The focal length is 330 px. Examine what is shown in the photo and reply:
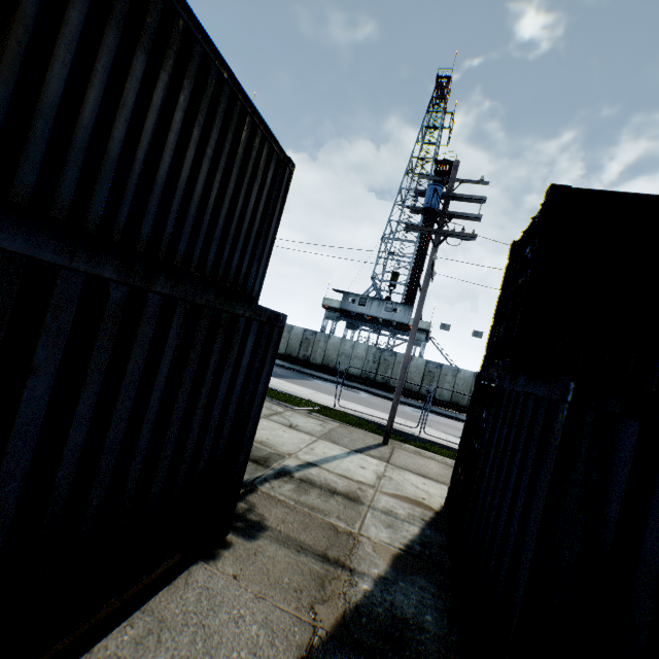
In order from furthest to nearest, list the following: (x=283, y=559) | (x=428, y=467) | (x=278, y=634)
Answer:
(x=428, y=467)
(x=283, y=559)
(x=278, y=634)

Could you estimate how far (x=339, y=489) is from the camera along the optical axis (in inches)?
260

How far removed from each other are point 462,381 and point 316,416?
57.0 ft

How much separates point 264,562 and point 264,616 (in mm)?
753

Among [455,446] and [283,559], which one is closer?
[283,559]

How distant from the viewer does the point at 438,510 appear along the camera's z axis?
6.86 m

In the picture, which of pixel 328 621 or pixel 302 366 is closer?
pixel 328 621

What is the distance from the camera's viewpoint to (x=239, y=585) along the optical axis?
3580 millimetres

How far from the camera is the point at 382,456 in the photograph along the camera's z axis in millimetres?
9492

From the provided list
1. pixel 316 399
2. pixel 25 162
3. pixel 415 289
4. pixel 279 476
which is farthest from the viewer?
pixel 415 289

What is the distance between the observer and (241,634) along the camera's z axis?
3.03 m

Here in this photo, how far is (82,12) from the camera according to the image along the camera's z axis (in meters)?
2.81

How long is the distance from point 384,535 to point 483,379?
11.6 ft

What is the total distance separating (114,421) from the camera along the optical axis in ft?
7.75

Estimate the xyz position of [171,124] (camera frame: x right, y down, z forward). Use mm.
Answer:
(-1842, -2394, 3840)

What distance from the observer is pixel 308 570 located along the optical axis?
408 cm

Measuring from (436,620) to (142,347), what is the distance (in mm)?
4393

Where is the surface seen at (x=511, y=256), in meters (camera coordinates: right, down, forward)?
(4.08, -1.63, 7.39)

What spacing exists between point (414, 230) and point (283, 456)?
28.2ft

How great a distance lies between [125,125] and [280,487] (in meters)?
5.77

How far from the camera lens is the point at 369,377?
91.5 ft

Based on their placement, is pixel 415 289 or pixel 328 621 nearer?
pixel 328 621

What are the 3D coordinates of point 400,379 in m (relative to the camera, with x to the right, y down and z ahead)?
(2.35, 1.66, 10.97)
